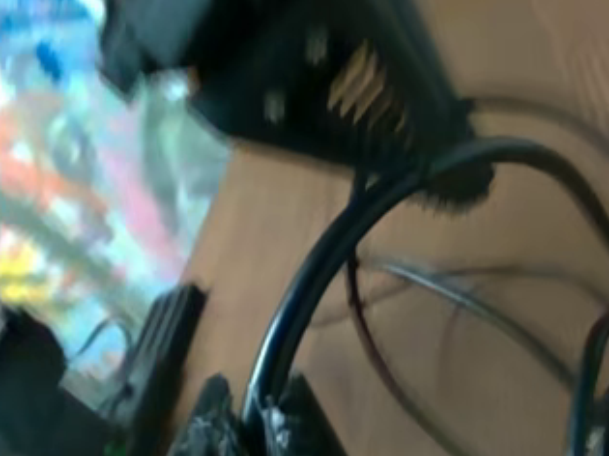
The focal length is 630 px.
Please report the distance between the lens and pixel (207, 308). 631 mm
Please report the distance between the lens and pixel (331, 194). 634 mm
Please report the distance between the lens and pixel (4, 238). 1198 mm
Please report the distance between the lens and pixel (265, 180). 770 mm
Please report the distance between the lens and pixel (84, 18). 892 mm
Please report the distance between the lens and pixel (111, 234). 1143 mm
